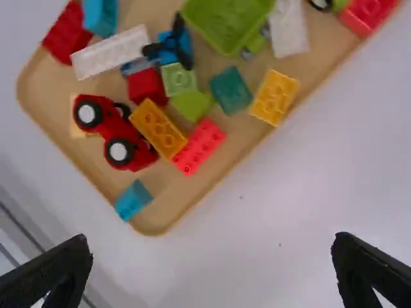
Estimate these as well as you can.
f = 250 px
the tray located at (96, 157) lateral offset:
left: 14.3 cm
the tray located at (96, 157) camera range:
31.2 cm
